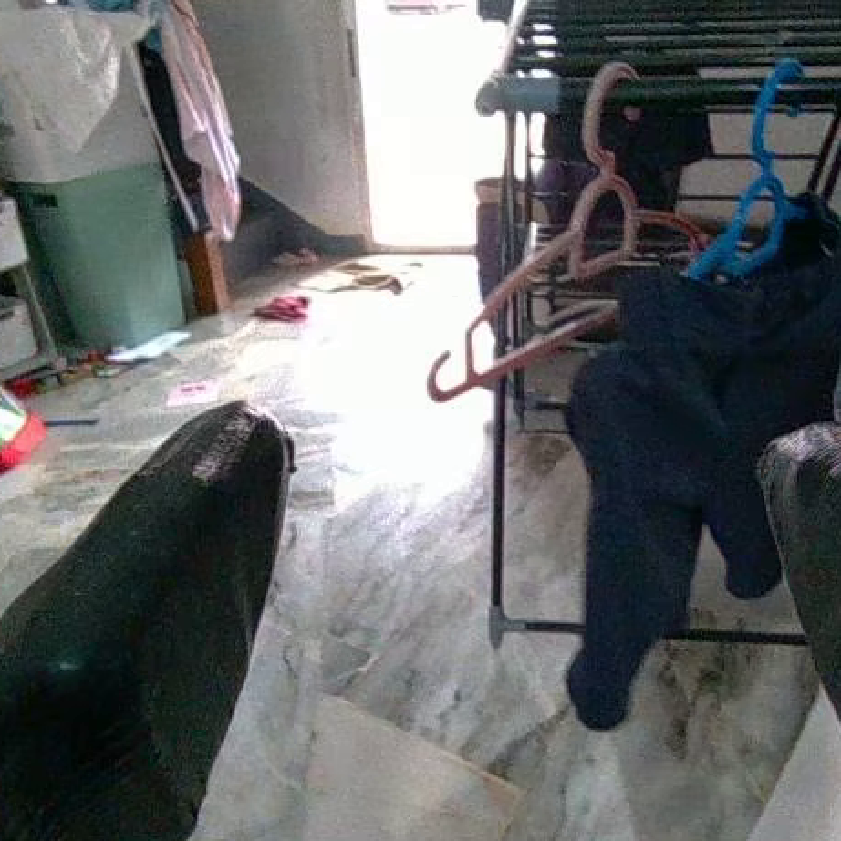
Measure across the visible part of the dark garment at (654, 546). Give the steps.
Real size ≈ 35.0 cm
Opposite edges: (597, 726), (740, 280)
Apparent size = √((740 − 597)² + (726 − 280)²) = 468 px
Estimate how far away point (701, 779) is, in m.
0.929
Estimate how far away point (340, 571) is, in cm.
129.4
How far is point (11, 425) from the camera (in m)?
1.655
